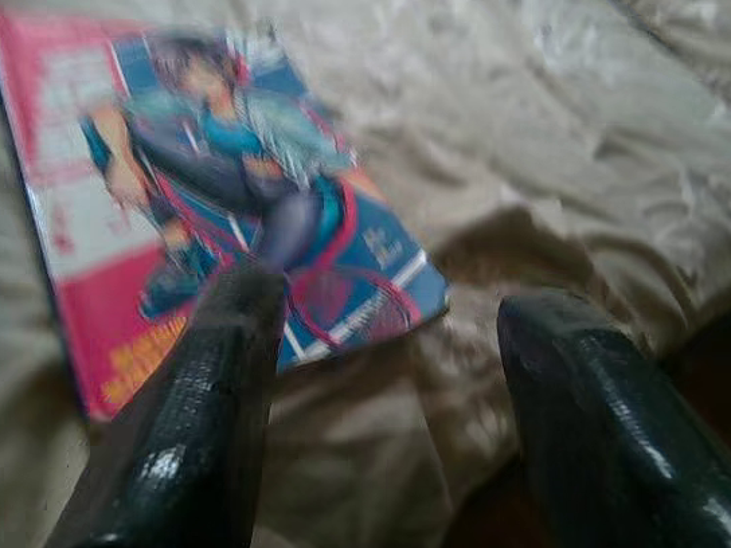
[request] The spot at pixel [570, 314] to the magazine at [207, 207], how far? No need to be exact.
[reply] approx. 18 cm
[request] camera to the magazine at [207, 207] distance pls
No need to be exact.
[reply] approx. 23 cm
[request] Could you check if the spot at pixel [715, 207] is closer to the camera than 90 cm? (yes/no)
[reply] yes
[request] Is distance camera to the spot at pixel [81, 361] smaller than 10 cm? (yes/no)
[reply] no
